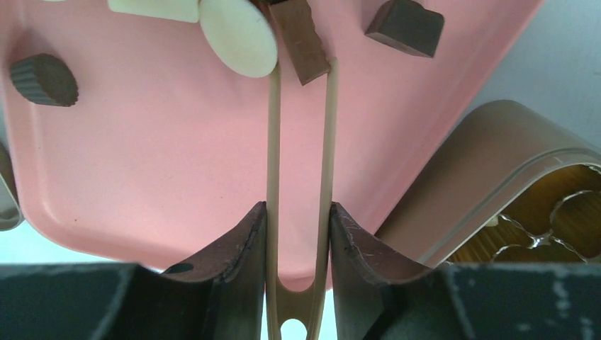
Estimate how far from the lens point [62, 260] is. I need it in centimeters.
Point [62, 260] sits about 24.0 centimeters away.
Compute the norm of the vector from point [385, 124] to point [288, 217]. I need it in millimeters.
92 millimeters or so.
